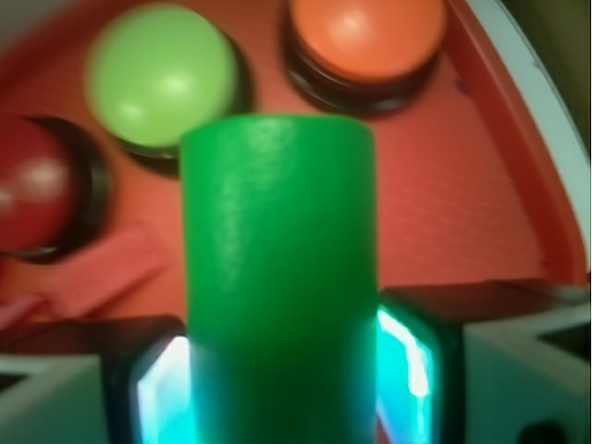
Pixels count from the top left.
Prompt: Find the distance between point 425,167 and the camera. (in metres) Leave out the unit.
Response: 0.166

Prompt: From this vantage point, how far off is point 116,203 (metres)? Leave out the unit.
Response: 0.172

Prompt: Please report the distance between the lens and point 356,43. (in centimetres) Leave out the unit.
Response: 13.2

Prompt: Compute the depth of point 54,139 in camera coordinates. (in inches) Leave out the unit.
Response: 5.7

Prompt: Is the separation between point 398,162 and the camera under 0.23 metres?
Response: yes

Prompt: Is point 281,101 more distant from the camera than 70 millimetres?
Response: yes

